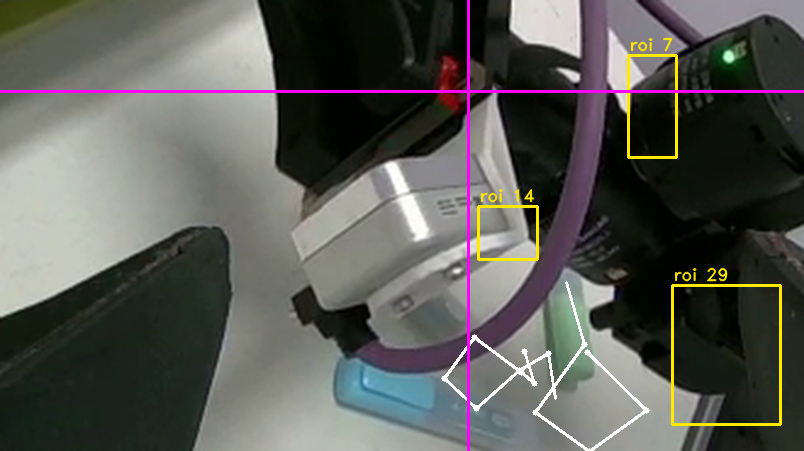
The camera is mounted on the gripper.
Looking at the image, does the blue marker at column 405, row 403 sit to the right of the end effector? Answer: no
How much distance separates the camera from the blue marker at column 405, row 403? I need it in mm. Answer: 427 mm
